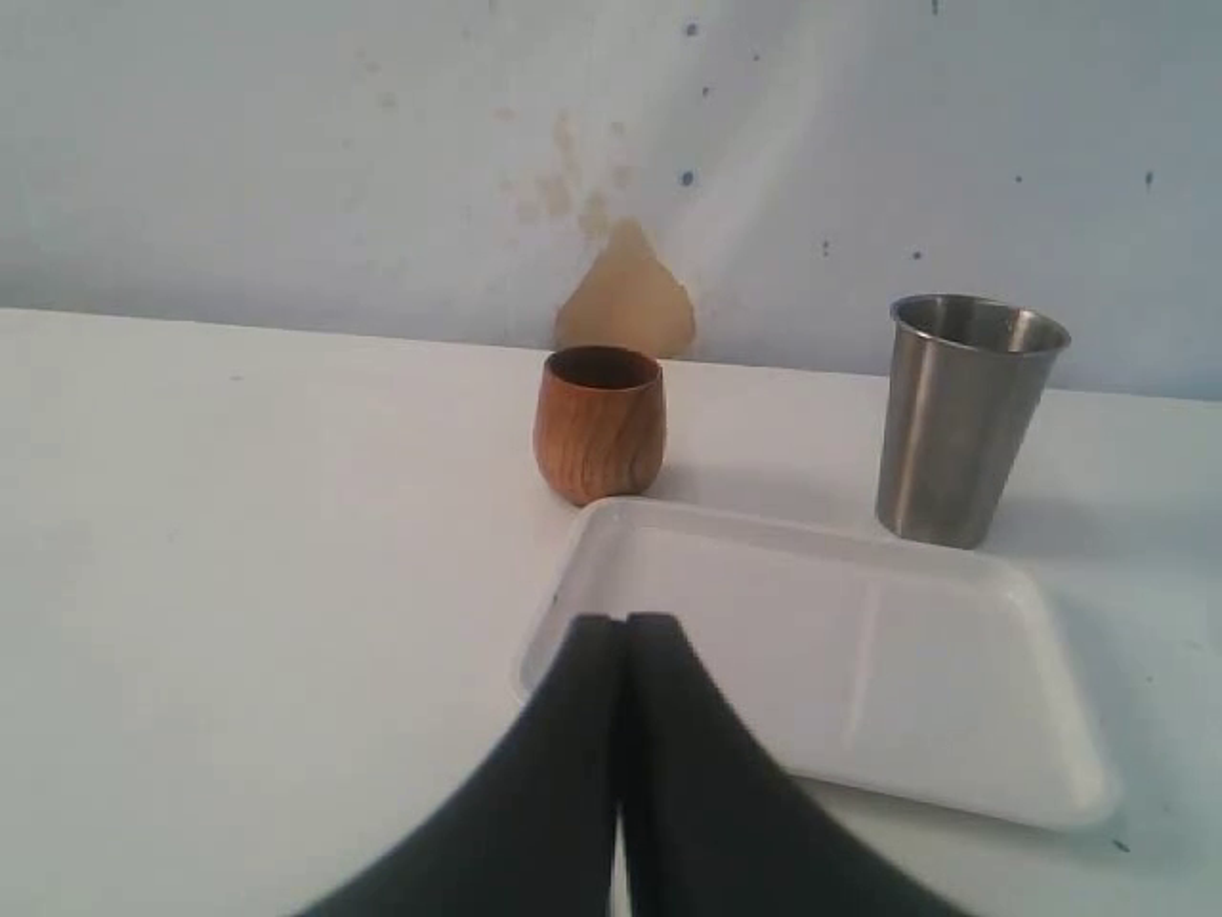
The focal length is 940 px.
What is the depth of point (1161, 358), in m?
0.78
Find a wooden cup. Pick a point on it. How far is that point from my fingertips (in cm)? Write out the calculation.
Where the fingertips would meet: at (622, 667), depth ≈ 12.0 cm
Wooden cup: at (600, 419), depth ≈ 50.1 cm
Ahead = object depth − fingertip depth = 50.1 − 12.0 = 38.1 cm
Right of the fingertips ≈ -0.6 cm
Down from the fingertips ≈ -3.0 cm
Straight-line distance = √(ahead² + right² + down²) = √(38.1² + (-0.6)² + (-3.0)²) = 38.2 cm
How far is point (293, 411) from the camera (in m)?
0.63
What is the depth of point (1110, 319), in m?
0.77
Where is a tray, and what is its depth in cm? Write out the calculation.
Pixel: (892, 667)
Edge pixels: (549, 592), (1087, 707)
Size in pixels = √((1087 − 549)² + (707 − 592)²) = 550 px
Real size ≈ 23.5 cm
Depth = focal length × real size / size in pixels = 940 × 23.5 / 550 = 40.2 cm
